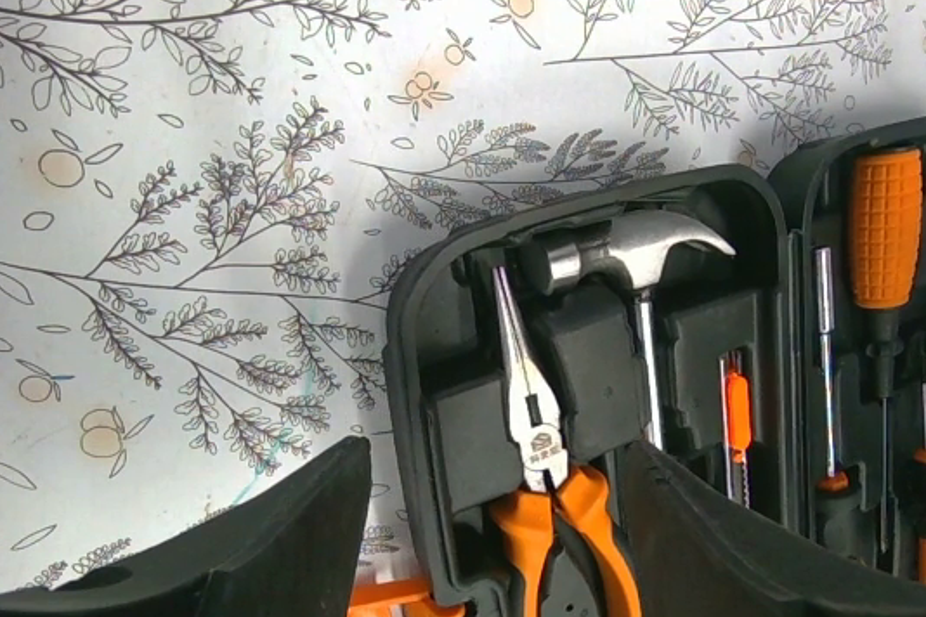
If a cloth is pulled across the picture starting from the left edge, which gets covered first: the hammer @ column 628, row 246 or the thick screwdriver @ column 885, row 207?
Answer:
The hammer.
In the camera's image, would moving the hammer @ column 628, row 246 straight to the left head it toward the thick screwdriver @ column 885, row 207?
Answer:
No.
